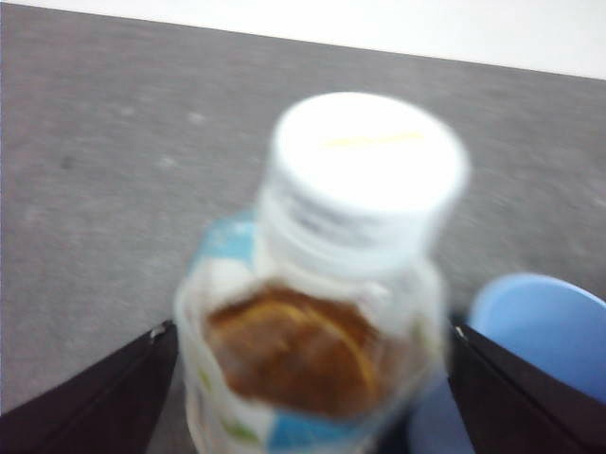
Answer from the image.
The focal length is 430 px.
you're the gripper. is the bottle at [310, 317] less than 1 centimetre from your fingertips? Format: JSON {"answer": false}
